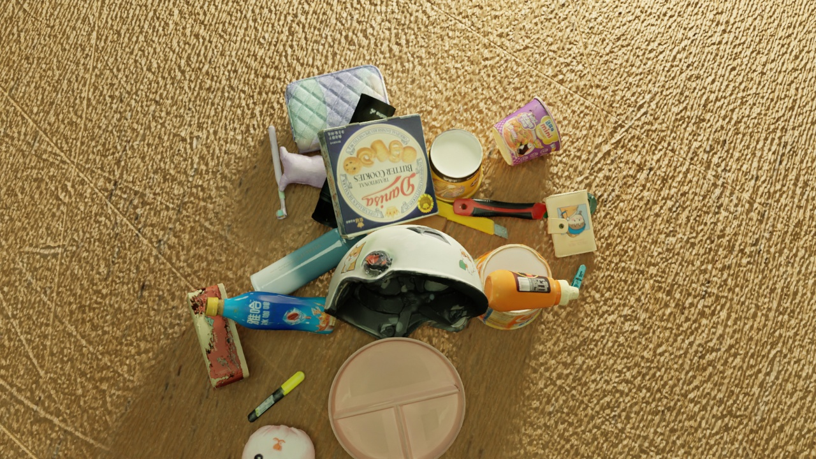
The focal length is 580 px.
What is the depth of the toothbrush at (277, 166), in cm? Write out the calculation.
Edges: (273, 126), (282, 219)
Physical span parallel to the image plane ≈ 17.9 cm
Span in the image = sqrt((282 - 273)^2 + (219 - 126)^2) = 93 px
Distance = focal length * physical span / span in the image = 580 * 17.9 / 93 = 111.6 cm
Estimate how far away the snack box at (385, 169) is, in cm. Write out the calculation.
Edges: (368, 121), (389, 225)
Physical span parallel to the image plane ≈ 18.2 cm
Span in the image = sqrt((389 - 368)^2 + (225 - 121)^2) = 106 px
Distance = focal length * physical span / span in the image = 580 * 18.2 / 106 = 99.6 cm
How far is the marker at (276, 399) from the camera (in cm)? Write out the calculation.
Edges: (248, 420), (304, 373)
Physical span parallel to the image plane ≈ 12.9 cm
Span in the image = sqrt((304 - 248)^2 + (420 - 373)^2) = 73 px
Distance = focal length * physical span / span in the image = 580 * 12.9 / 73 = 102.5 cm
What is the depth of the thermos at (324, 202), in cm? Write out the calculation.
Edges: (379, 99), (326, 226)
Physical span parallel to the image plane ≈ 25.0 cm
Span in the image = sqrt((379 - 326)^2 + (226 - 99)^2) = 138 px
Distance = focal length * physical span / span in the image = 580 * 25.0 / 138 = 105.1 cm
